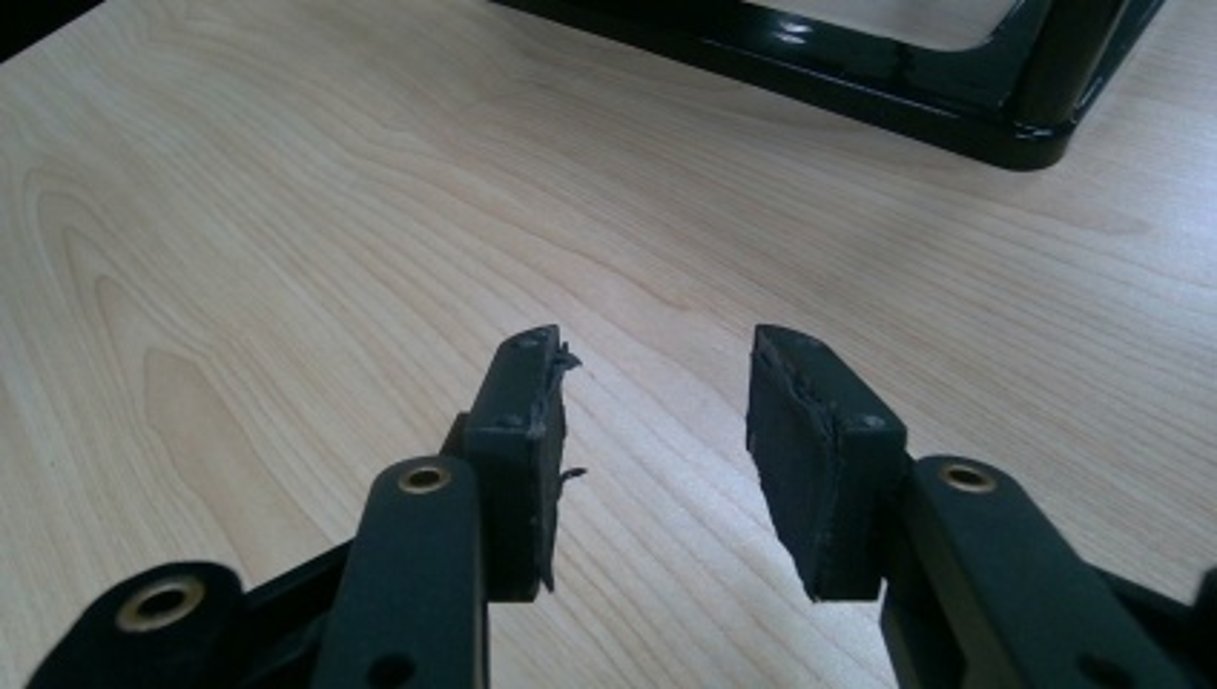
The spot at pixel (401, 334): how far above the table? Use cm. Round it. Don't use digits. zero centimetres
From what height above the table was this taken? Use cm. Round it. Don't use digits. sixteen centimetres
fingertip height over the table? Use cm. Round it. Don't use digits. six centimetres
